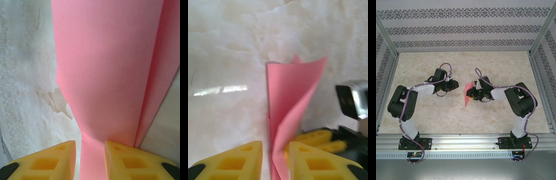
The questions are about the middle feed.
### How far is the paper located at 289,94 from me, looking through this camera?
about 7.6 in

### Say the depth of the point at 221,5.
about 5.0 in

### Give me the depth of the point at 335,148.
about 5.9 in

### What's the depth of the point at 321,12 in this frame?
about 9.5 in

